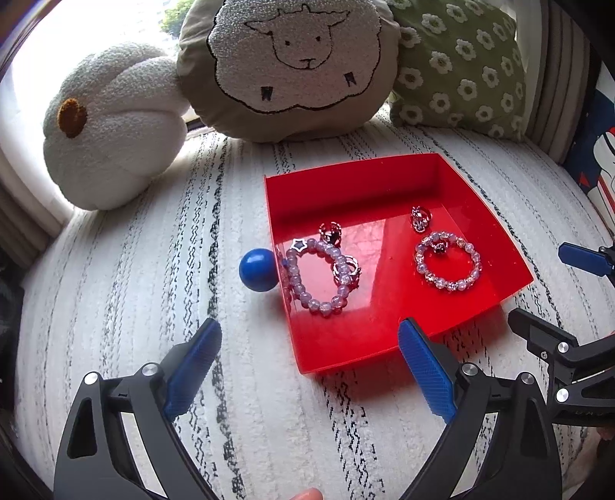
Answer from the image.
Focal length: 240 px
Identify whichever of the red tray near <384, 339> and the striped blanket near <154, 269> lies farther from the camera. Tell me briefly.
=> It would be the striped blanket.
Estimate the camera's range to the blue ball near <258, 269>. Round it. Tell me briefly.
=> It's 7 inches away.
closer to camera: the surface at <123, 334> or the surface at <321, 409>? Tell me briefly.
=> The surface at <321, 409>.
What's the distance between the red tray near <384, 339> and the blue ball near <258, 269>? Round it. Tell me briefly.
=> Estimated: 5 inches.
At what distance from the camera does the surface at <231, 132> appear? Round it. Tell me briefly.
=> It's 13 inches away.
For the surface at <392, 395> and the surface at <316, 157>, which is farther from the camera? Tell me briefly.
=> The farther one is the surface at <316, 157>.
